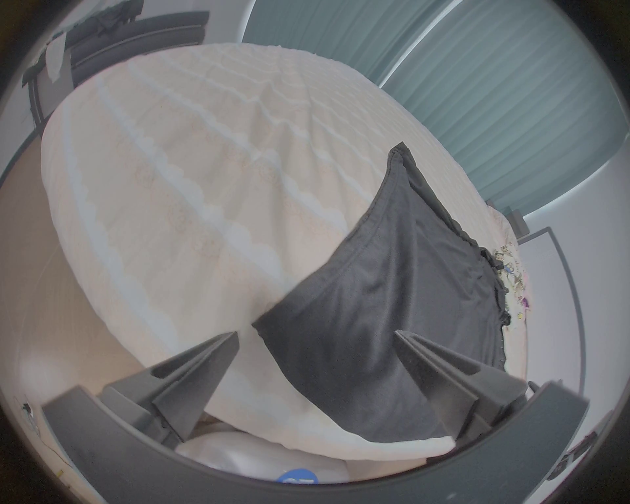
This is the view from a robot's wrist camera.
Input: For my depth test, please say which of point 444,161 and point 259,116 is the farther object.
Output: point 444,161
Input: How far away from the viewer does point 384,365 sit? Round it. Say it as you would aloud.
Output: twelve centimetres
Input: Who's closer to the camera, point 243,346 or point 333,203?
Output: point 243,346
Input: Figure out whether point 233,136 or point 463,175 is nearer the camera.
Output: point 233,136
